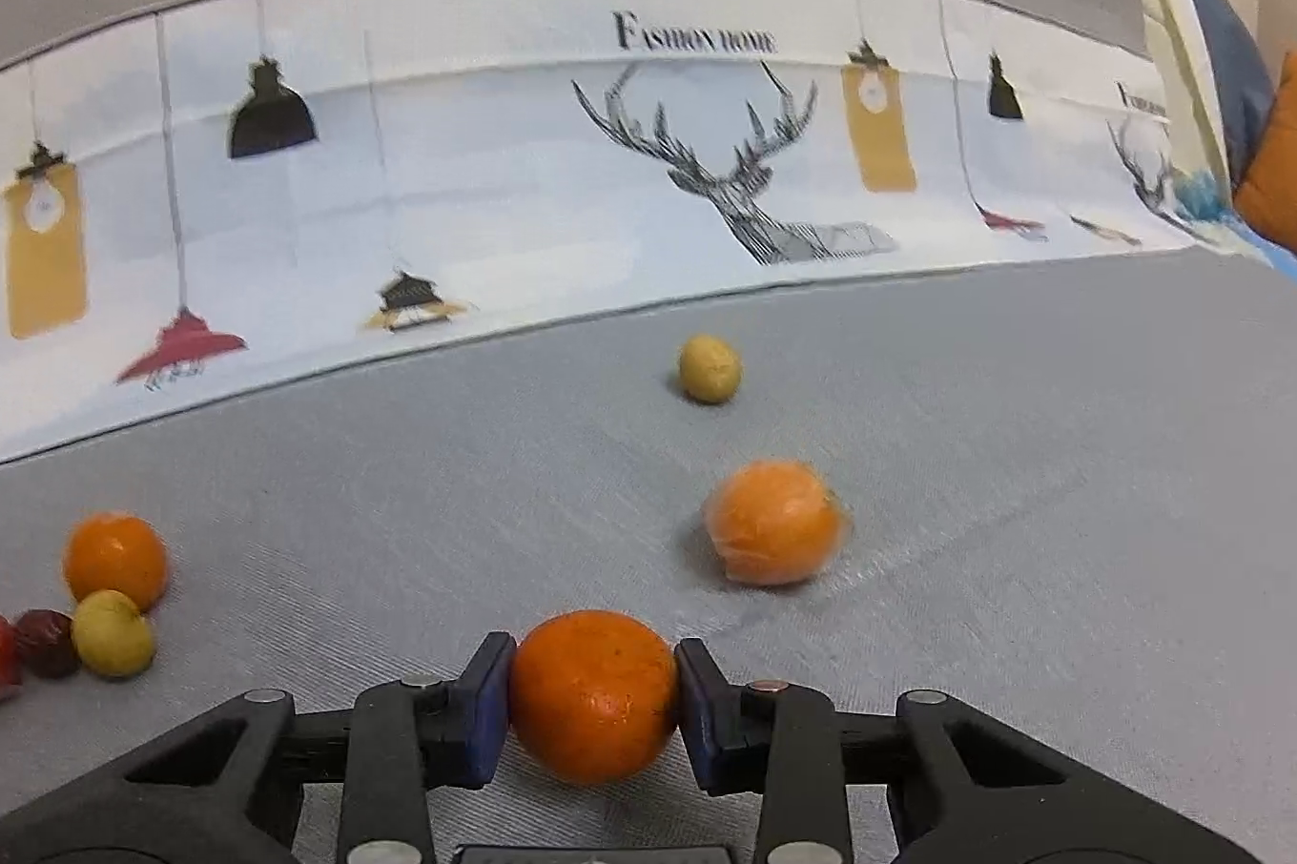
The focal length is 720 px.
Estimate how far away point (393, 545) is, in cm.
22.7
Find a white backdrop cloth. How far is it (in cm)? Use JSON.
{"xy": [508, 162], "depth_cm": 42.8}
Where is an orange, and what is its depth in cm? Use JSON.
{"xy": [594, 696], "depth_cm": 12.0}
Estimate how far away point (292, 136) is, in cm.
38.1
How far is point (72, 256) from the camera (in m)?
0.349
